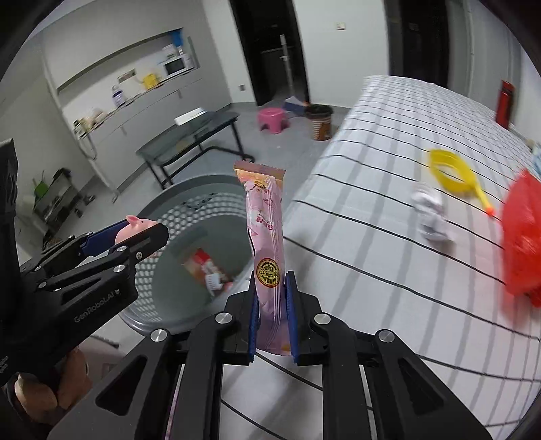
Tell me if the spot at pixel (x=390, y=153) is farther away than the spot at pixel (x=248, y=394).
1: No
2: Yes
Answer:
2: Yes
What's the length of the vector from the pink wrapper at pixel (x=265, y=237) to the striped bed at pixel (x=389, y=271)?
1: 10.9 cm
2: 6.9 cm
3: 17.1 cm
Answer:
1: 10.9 cm
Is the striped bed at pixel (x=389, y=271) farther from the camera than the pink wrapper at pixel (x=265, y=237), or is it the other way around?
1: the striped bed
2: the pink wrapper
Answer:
1: the striped bed
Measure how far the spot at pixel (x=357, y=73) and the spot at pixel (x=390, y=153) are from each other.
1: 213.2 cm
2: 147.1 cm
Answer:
1: 213.2 cm
